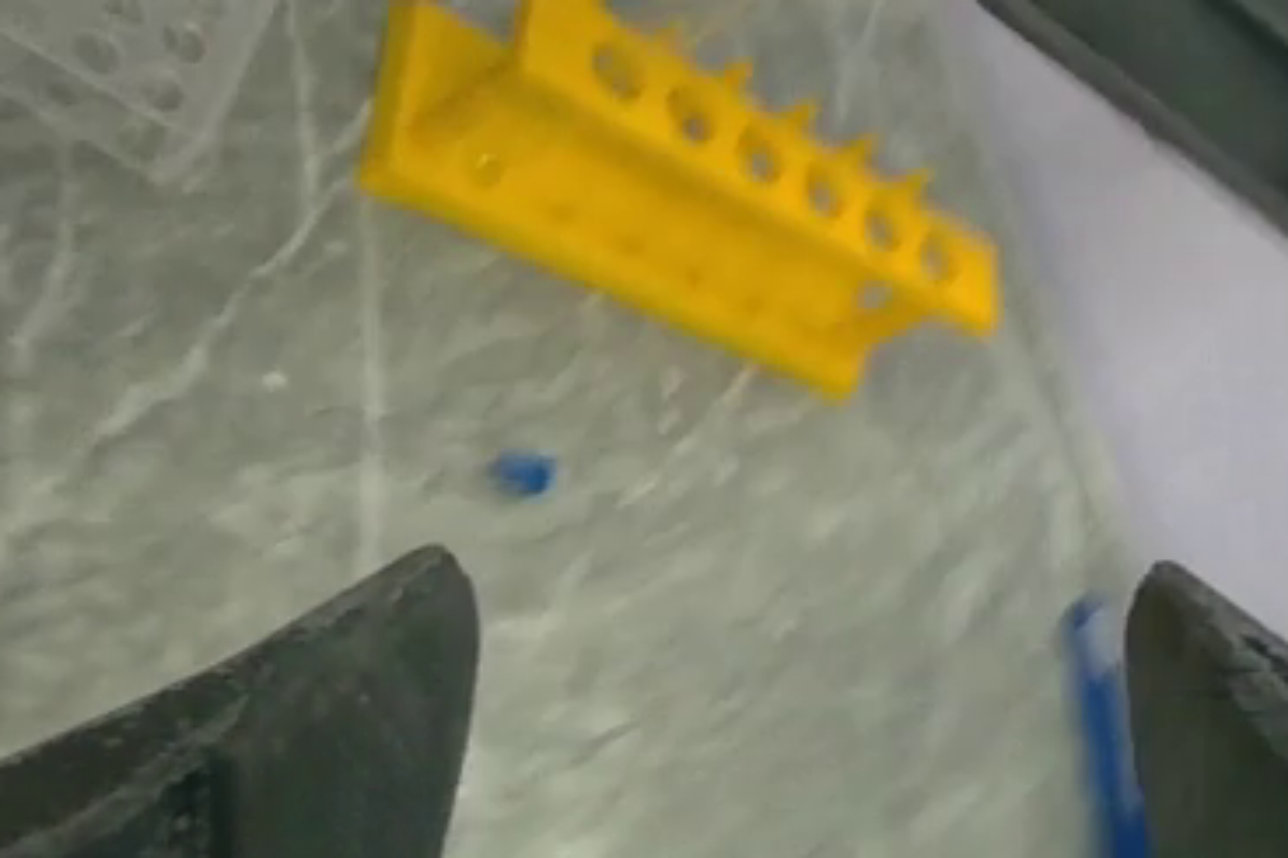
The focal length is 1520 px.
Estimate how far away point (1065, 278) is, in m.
0.86
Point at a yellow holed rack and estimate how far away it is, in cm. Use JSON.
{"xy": [589, 148], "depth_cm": 52.1}
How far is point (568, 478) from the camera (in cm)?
54.3
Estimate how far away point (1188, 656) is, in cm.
11.8
